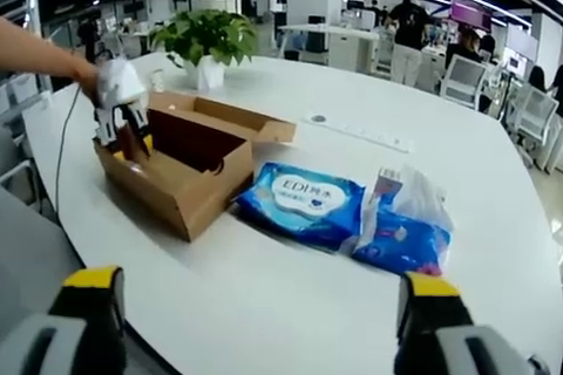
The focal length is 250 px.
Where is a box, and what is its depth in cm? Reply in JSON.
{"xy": [182, 121], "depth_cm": 45.4}
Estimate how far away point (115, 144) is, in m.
0.40
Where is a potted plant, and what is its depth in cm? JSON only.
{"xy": [208, 38], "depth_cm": 72.6}
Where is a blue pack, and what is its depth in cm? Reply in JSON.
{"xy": [306, 205], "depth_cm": 33.5}
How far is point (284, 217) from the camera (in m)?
0.33
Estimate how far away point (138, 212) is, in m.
0.37
